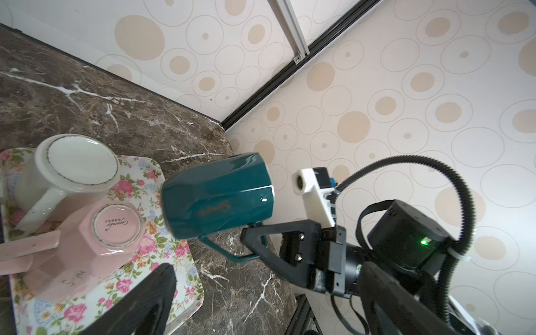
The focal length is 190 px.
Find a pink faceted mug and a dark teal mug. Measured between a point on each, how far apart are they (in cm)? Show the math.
Pink faceted mug: pixel (67, 258), depth ≈ 17.9 cm
Dark teal mug: pixel (218, 196), depth ≈ 18.4 cm
Difference in the image plane ≈ 15.4 cm
Depth difference = 18.4 - 17.9 = 0.5 cm
Distance = sqrt(difference in the image plane^2 + depth difference^2) = sqrt(15.4^2 + 0.5^2) = 15.4 cm
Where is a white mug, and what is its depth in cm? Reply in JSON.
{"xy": [69, 172], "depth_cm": 22.0}
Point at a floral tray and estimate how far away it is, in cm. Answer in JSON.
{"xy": [49, 316], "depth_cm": 20.8}
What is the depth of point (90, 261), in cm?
18.3
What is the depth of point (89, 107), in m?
0.369
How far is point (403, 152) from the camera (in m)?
0.582
